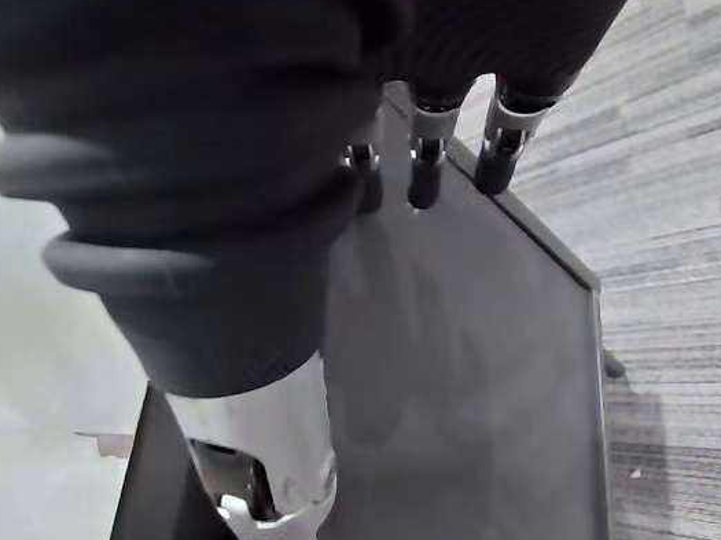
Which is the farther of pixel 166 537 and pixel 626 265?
pixel 626 265

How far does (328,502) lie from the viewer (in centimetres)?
9.2

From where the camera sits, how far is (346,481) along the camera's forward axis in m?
0.15

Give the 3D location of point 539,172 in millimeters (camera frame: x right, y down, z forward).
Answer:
(338, -184, 793)

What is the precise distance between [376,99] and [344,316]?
10.4 centimetres

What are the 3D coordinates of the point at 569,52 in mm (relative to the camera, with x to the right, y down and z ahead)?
(41, -42, 83)

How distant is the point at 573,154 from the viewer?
0.76 metres

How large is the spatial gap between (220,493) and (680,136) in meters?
0.80

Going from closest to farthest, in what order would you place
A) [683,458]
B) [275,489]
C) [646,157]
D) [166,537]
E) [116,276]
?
[116,276], [275,489], [166,537], [683,458], [646,157]

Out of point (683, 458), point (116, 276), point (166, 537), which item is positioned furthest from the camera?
point (683, 458)

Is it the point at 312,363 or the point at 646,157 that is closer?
the point at 312,363

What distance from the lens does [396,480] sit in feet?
0.55

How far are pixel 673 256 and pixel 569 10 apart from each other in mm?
668

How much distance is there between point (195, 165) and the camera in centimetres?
4.5

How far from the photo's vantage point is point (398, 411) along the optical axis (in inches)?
6.87

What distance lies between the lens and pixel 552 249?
324 mm

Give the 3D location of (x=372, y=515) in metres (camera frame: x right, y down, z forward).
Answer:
(0.005, 0.093, 0.153)

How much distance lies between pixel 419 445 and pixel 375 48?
16.5 centimetres

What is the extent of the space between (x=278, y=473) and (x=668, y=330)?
2.184 feet

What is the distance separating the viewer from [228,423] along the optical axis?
0.06 metres

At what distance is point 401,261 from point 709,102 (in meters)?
0.71

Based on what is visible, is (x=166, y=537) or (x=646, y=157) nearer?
(x=166, y=537)

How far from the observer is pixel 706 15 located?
664mm
